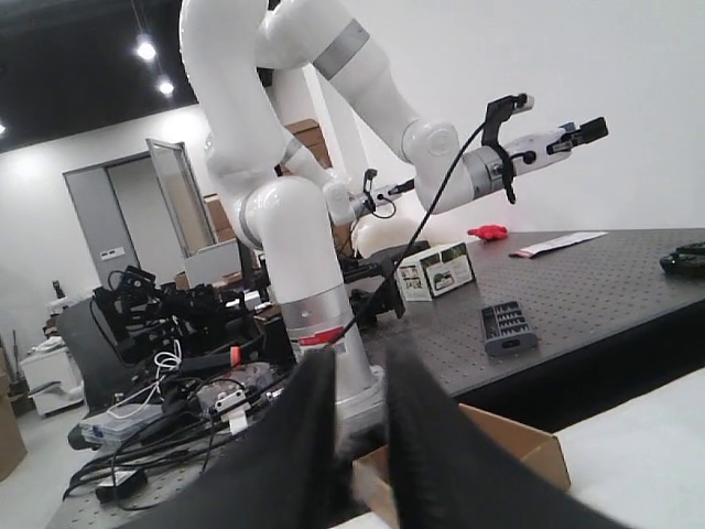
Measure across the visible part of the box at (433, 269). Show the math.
Actual size ≈ 9.1 cm
Edge pixels: (426, 250), (442, 294)
Apparent size = √((442 - 426)² + (294 - 250)²) = 47 px
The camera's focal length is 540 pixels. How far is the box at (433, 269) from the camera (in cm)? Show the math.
Distance from the camera = focal length · actual size / apparent size = 540 · 9.1 / 47 = 104.6 cm
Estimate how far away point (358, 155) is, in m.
2.76
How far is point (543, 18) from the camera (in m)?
1.22
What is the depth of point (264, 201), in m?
0.65
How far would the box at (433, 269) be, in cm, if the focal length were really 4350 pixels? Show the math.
Distance from the camera = focal length · actual size / apparent size = 4350 · 9.1 / 47 = 842.2 cm
